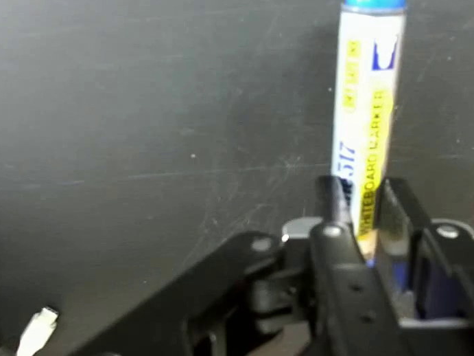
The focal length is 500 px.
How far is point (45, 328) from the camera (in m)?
0.250
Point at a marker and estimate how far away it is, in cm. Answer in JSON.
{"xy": [372, 7], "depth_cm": 14.1}
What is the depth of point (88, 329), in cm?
25.8
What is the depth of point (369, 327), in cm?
8.6
